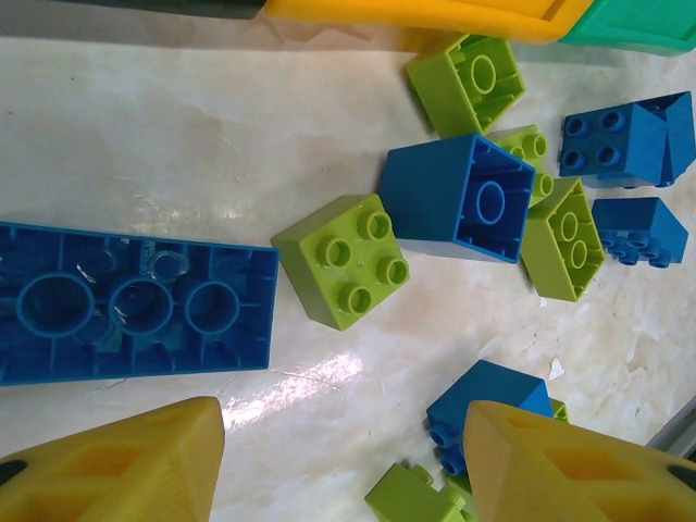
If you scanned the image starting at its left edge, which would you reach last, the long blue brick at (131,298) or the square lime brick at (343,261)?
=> the square lime brick
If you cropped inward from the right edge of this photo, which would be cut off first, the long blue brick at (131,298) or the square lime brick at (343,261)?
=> the square lime brick
